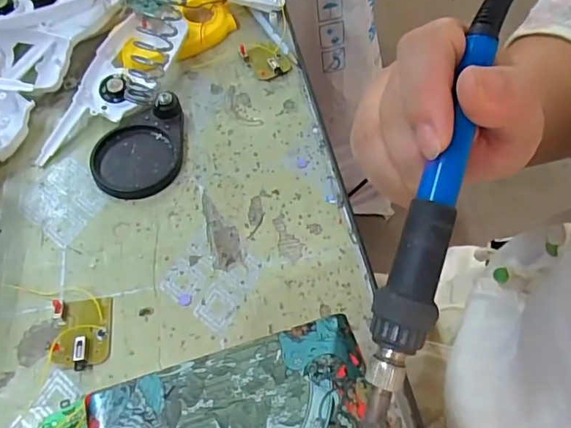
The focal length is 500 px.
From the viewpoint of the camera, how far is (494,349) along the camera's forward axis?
315 millimetres

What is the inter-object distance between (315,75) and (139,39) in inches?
18.14

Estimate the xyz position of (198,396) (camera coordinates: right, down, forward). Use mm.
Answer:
(-36, 75, 211)

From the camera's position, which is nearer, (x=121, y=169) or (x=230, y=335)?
(x=230, y=335)

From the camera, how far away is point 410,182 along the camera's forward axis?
195 millimetres

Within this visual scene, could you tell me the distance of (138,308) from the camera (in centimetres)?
32.7

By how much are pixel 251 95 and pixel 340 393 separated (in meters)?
0.280

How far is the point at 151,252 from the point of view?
347mm

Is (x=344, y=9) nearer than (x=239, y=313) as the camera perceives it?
No

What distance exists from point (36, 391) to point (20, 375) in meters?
0.016

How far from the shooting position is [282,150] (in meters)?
0.393

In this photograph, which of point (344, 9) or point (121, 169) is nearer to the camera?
point (121, 169)

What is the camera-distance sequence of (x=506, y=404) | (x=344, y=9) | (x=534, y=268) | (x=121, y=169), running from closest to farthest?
(x=506, y=404) < (x=534, y=268) < (x=121, y=169) < (x=344, y=9)

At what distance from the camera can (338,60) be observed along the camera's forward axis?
84.8cm

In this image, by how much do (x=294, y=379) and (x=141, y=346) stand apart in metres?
0.138

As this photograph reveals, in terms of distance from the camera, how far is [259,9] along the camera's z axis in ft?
1.517

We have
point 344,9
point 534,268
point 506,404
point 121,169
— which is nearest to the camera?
point 506,404

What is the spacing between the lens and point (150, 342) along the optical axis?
31.7cm

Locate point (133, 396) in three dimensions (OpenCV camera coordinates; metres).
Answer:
(-0.063, 0.075, 0.211)

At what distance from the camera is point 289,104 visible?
41.9cm

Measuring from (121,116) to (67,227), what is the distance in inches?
3.95

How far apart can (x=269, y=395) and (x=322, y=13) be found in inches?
27.56

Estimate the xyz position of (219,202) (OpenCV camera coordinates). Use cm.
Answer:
(-4.9, -1.0, 36.8)
